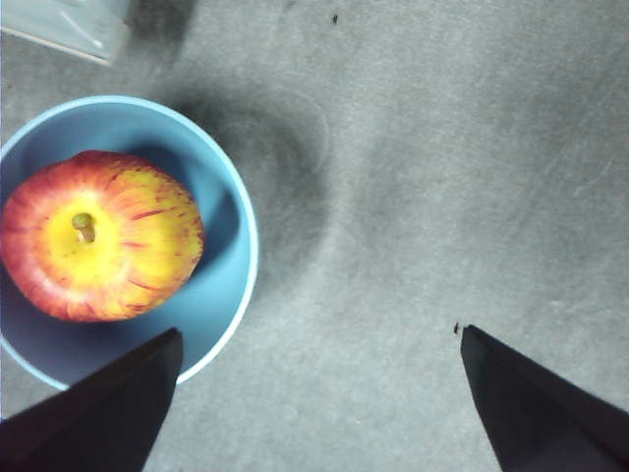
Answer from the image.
At what distance from the camera does the spot at x=564, y=109 appear? (in centimetres) Leave out the unit.
22
Tell me how far into the scene the spot at x=569, y=332 sits, measured from the camera. (in centimetres) Leave out the unit.
22
depth of the spot at x=552, y=147
(in centimetres) Leave out the unit.
22
Can you measure the spot at x=551, y=199 to the spot at x=569, y=332? (in centimetres) Leave out the unit.
7
Looking at this photo, what's the depth of the spot at x=551, y=199? (in centimetres) Leave out the unit.
22
From the camera, how far is the spot at x=248, y=420? (in centimetres) Leave out the unit.
23
How far from the spot at x=552, y=147 is the spot at x=478, y=48? (in centimetres) Leave out the unit.
6
How much distance separates the camera from the spot at x=478, y=31? (in centimetres) Leave out the unit.
22
